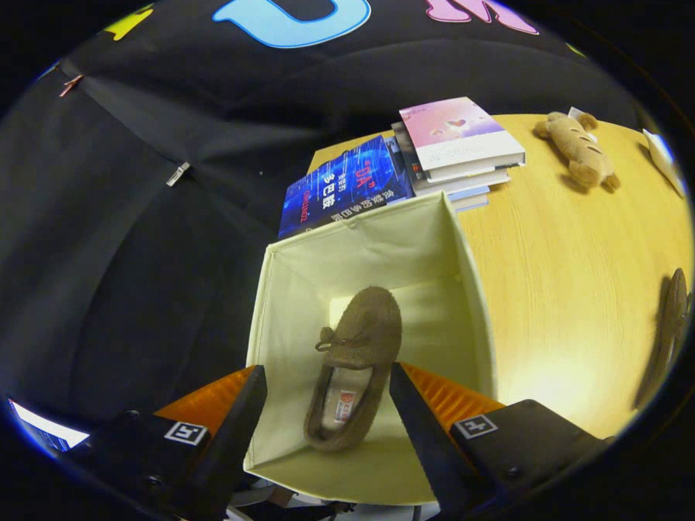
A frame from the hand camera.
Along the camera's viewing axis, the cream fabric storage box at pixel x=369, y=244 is 27.4 cm out.
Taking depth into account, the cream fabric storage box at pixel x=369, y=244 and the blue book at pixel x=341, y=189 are 21.3 cm apart.
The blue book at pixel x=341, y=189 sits 44.2 cm from the camera.
